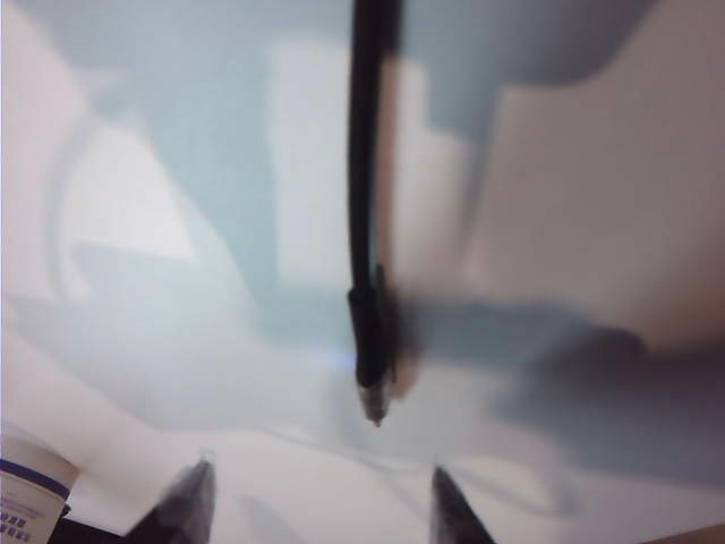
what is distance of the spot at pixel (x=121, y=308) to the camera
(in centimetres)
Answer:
13.2 cm
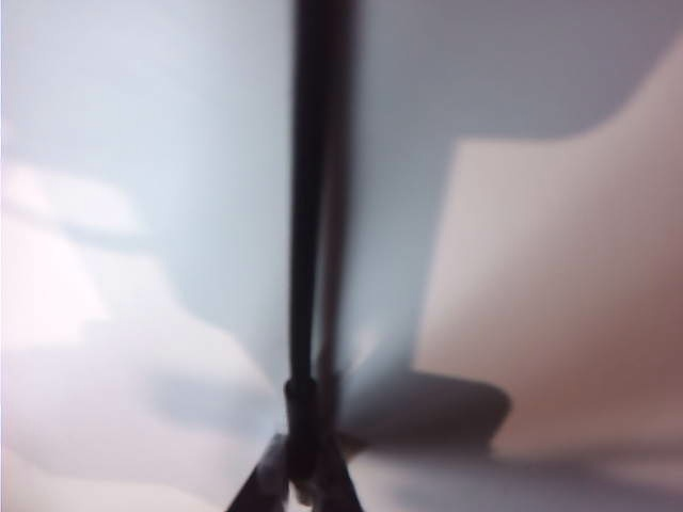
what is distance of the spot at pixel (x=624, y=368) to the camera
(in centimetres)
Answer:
7.3 cm
